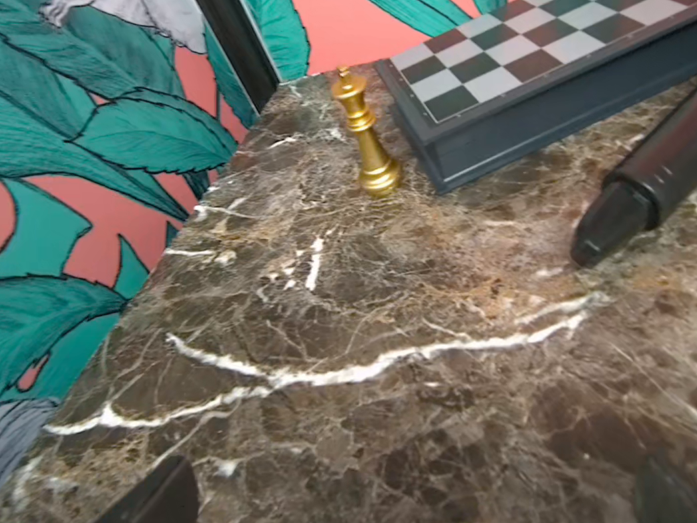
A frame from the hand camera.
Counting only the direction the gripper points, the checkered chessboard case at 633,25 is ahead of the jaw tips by 23.3 centimeters.
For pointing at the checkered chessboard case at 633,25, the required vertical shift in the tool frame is up.
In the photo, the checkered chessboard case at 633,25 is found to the right of the gripper.
